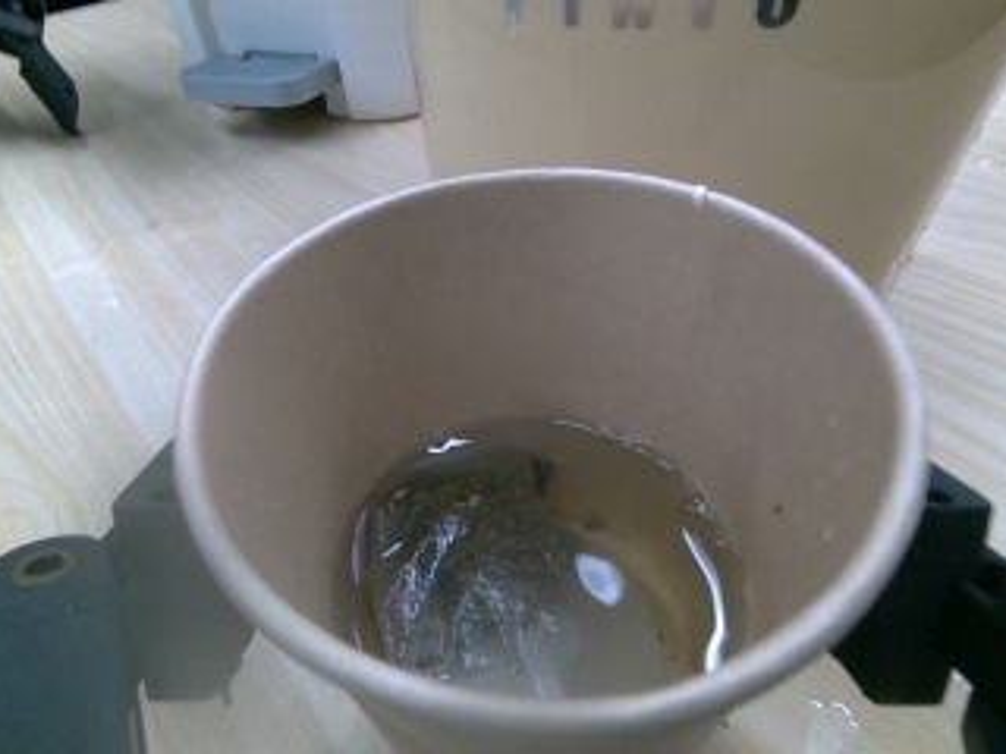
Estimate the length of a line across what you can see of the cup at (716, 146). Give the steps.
True size: about 11.6 cm
Edge pixels: (429, 146), (966, 146)
Size in pixels = 966 - 429 = 537 px
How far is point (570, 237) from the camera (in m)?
0.086
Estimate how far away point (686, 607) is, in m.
0.086
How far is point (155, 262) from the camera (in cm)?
24.6
